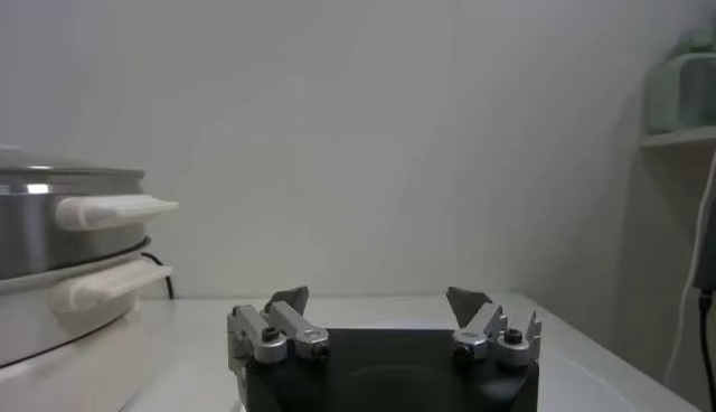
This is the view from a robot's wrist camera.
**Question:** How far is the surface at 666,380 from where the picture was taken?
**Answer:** 69.5 centimeters

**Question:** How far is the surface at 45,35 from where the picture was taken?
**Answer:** 61.5 centimeters

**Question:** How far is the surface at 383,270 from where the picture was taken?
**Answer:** 66.0 centimeters

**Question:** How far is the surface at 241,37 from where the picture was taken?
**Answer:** 62.2 centimeters

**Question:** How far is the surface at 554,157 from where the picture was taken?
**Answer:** 65.8 centimeters

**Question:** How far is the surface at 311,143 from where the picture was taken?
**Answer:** 63.8 centimeters

